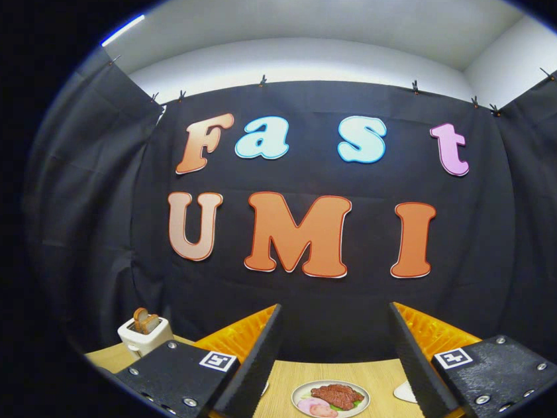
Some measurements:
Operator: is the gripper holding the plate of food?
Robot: no, it isn't
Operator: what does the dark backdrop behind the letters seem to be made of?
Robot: black fabric
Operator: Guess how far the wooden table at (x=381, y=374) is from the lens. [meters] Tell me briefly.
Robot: Roughly 0.432 m.
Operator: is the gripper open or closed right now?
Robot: it's open
